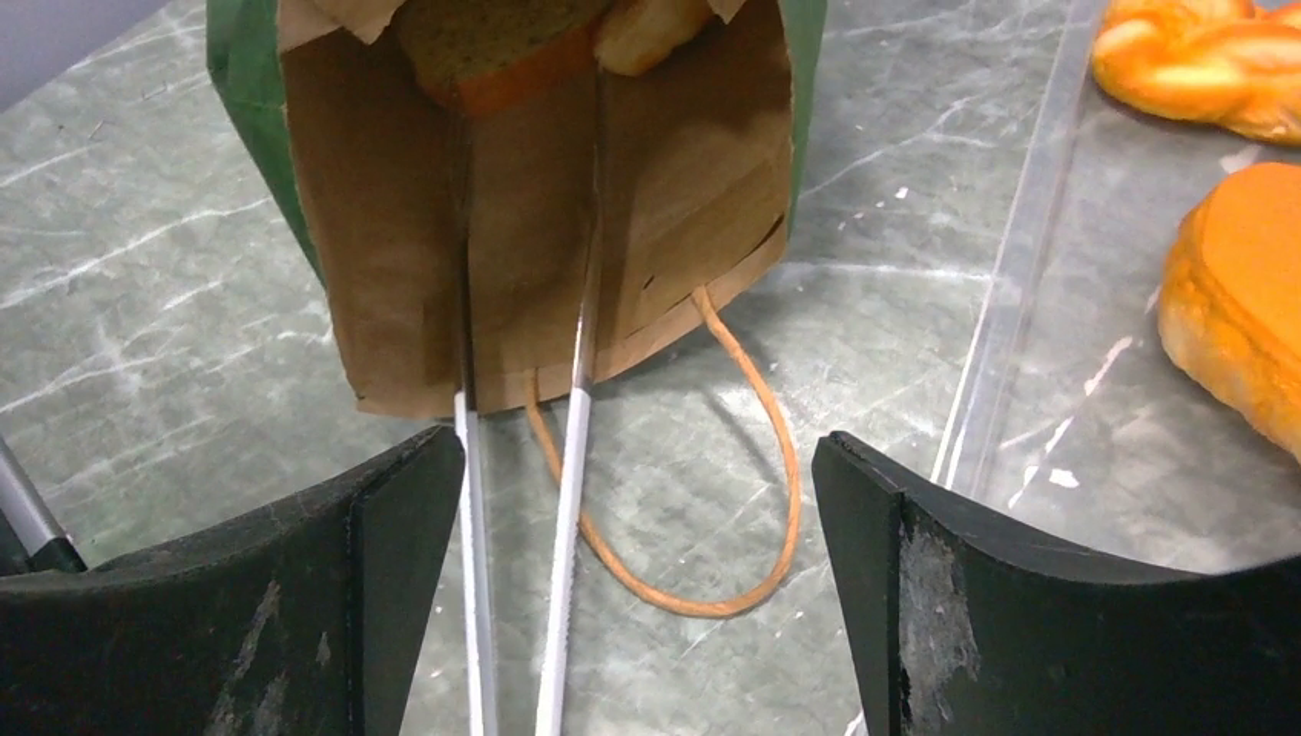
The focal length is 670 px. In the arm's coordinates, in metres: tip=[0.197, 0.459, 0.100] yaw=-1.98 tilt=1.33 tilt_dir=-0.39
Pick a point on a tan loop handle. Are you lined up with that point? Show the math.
Tan loop handle: at (701, 609)
Spot straight below the gripper: (674, 535)
Offset right in the picture ≈ 0.009 m
Offset up in the picture ≈ -0.024 m
Picture right, in the arm's axes = (cos(yaw), sin(yaw)) = (cos(-1.98), sin(-1.98)) = (-0.398, -0.917)
Picture up, in the arm's axes = (-sin(yaw), cos(yaw)) = (0.917, -0.398)
Move = offset right × picture right + offset up × picture up = 0.009 × (-0.398, -0.917) + (-0.024) × (0.917, -0.398) = (-0.026, 0.001) m
Target = tip + move = (0.197, 0.459) + (-0.026, 0.001) = (0.171, 0.460) m
Distance to move = √((-0.026)² + 0.001²) = 0.026 m
Lined up (within 0.02 m)? 0.026 ≥ 0.02, so no
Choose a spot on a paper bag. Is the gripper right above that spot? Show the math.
Paper bag: at (734, 146)
Spot straight below the gripper: (674, 535)
Offset right in the picture ≈ 0.028 m
Offset up in the picture ≈ 0.144 m
Picture right, in the arm's axes = (cos(yaw), sin(yaw)) = (cos(-1.98), sin(-1.98)) = (-0.398, -0.917)
Picture up, in the arm's axes = (-sin(yaw), cos(yaw)) = (0.917, -0.398)
Move = offset right × picture right + offset up × picture up = 0.028 × (-0.398, -0.917) + 0.144 × (0.917, -0.398) = (0.121, -0.083) m
Target = tip + move = (0.197, 0.459) + (0.121, -0.083) = (0.318, 0.376) m
Distance to move = √(0.121² + (-0.083)²) = 0.147 m
Lined up (within 0.02 m)? 0.147 ≥ 0.02, so no
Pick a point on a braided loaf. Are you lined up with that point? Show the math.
Braided loaf: at (1194, 57)
Spot straight below the gripper: (674, 535)
Offset right in the picture ≈ 0.214 m
Offset up in the picture ≈ 0.179 m
Picture right, in the arm's axes = (cos(yaw), sin(yaw)) = (cos(-1.98), sin(-1.98)) = (-0.398, -0.917)
Picture up, in the arm's axes = (-sin(yaw), cos(yaw)) = (0.917, -0.398)
Move = offset right × picture right + offset up × picture up = 0.214 × (-0.398, -0.917) + 0.179 × (0.917, -0.398) = (0.079, -0.267) m
Target = tip + move = (0.197, 0.459) + (0.079, -0.267) = (0.276, 0.192) m
Distance to move = √(0.079² + (-0.267)²) = 0.278 m
Lined up (within 0.02 m)? 0.278 ≥ 0.02, so no
